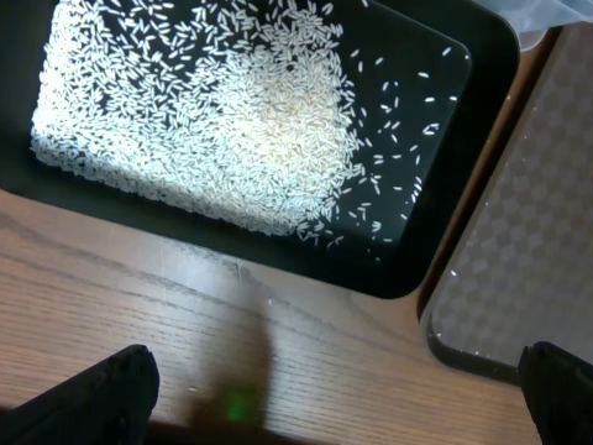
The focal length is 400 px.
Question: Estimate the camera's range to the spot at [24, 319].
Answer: 30 cm.

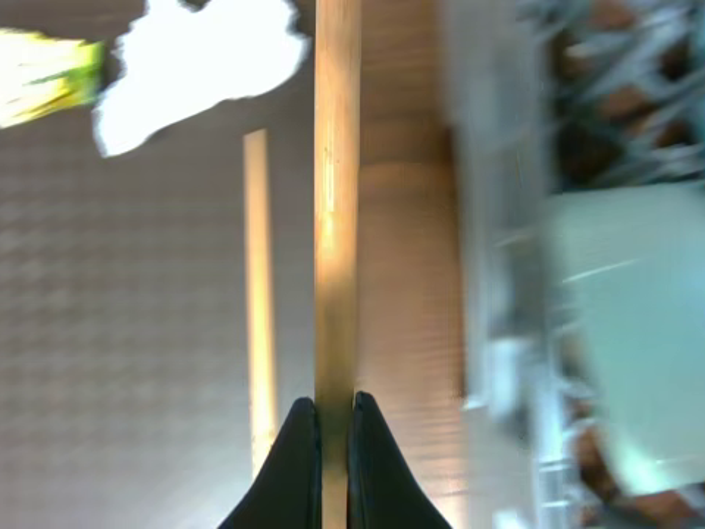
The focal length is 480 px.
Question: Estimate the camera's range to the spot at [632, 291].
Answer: 15 cm.

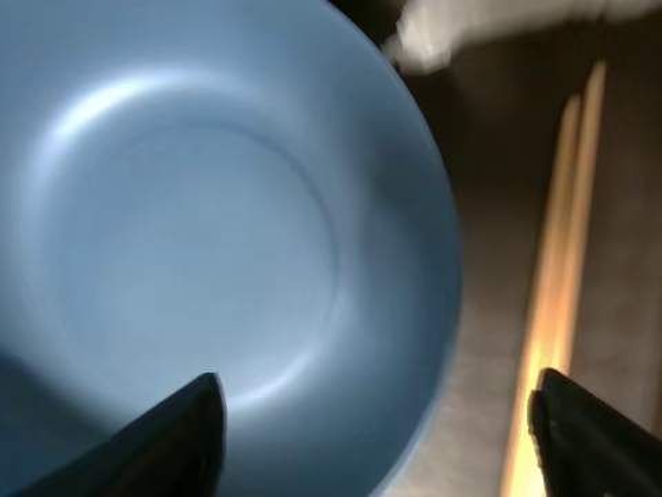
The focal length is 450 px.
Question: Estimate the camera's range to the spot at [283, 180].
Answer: 18 cm.

